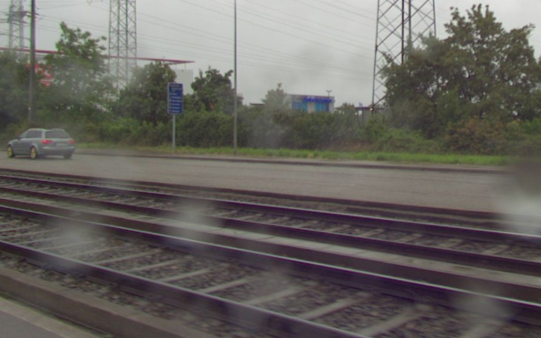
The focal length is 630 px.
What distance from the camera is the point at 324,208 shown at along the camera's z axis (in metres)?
11.6

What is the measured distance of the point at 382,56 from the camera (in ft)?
118

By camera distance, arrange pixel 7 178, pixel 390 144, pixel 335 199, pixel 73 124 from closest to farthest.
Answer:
pixel 335 199
pixel 7 178
pixel 390 144
pixel 73 124

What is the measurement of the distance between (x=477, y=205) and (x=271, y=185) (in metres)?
6.83

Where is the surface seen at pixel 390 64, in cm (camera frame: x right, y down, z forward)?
(709, -597, 3620)

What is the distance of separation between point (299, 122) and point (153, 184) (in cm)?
1853

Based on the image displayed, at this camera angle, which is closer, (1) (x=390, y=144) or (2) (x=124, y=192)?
(2) (x=124, y=192)

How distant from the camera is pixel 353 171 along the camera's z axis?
23.2 meters

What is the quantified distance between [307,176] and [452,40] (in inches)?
750

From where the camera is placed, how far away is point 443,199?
1305cm

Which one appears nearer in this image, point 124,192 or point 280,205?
point 280,205

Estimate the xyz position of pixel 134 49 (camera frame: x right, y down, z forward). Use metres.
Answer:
(-15.61, -13.48, 74.12)

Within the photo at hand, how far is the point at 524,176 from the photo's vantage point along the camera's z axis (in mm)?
19007

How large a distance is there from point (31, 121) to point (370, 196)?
42.8 metres

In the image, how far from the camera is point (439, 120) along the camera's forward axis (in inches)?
1349

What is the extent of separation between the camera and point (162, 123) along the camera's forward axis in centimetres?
4280

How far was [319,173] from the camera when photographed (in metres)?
22.5

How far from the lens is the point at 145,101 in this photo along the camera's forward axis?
41225 mm

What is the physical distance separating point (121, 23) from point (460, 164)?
56804 millimetres

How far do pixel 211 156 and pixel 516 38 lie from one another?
18634mm

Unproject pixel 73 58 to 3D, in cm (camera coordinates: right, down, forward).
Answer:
(-1494, -831, 4953)

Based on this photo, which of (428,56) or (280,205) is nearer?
(280,205)

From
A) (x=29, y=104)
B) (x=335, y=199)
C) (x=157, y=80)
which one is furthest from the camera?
(x=29, y=104)
